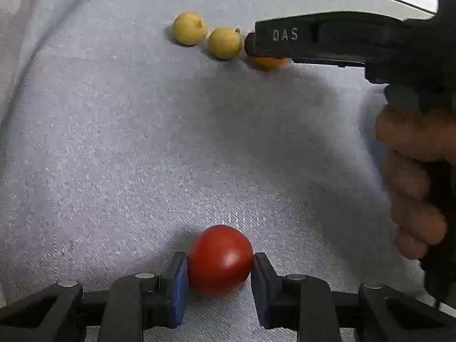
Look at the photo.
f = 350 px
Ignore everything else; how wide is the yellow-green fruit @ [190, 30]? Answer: 2.7 cm
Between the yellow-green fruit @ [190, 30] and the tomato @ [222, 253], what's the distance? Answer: 18.9 cm
